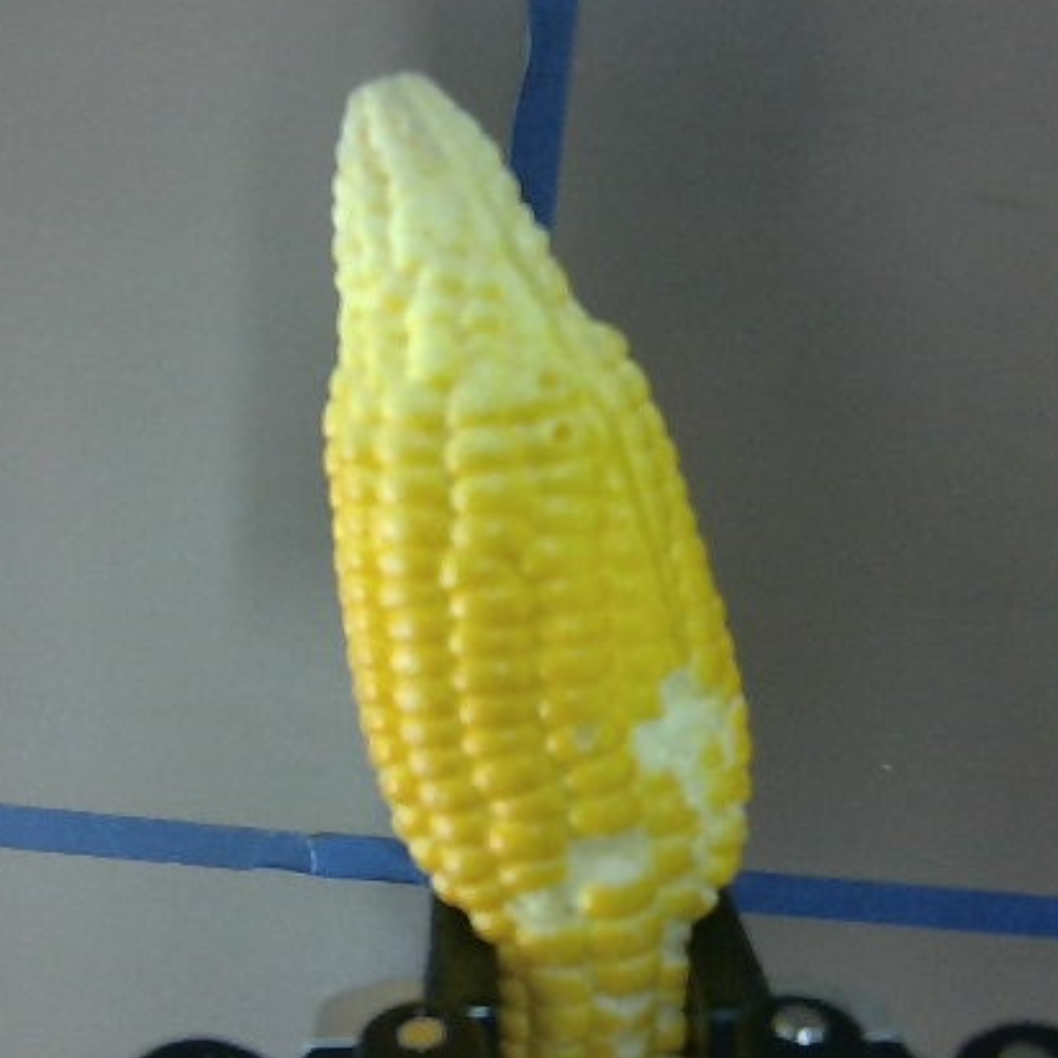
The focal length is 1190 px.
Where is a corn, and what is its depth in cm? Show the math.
Location: (535, 620)
Opposite edges: (347, 637), (703, 558)
Span in pixels = sqrt((703 - 347)^2 + (637 - 558)^2) = 365 px
Physical span ≈ 3.8 cm
Distance from the camera = focal length * physical span / span in pixels = 1190 * 3.8 / 365 = 12.4 cm
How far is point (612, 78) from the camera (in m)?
0.235
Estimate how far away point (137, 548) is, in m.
0.248
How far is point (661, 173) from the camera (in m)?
0.239
